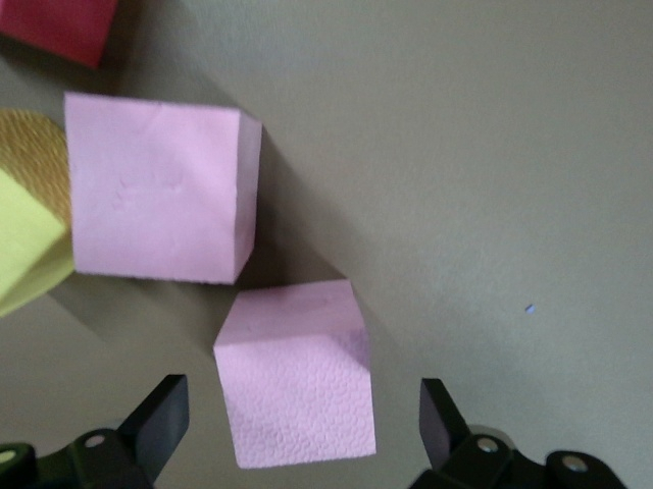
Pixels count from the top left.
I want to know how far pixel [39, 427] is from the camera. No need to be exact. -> Roughly 23 centimetres from the viewpoint.
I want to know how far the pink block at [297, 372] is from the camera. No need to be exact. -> Roughly 15 centimetres from the viewpoint.
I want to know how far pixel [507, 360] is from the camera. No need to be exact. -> Roughly 23 centimetres from the viewpoint.
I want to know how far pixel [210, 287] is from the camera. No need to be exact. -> Roughly 21 centimetres from the viewpoint.
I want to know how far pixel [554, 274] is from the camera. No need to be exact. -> Roughly 22 centimetres from the viewpoint.
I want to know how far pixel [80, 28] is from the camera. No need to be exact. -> Roughly 16 centimetres from the viewpoint.
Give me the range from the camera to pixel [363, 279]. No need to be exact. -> Close to 21 centimetres.
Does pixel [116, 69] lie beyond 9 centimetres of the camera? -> yep
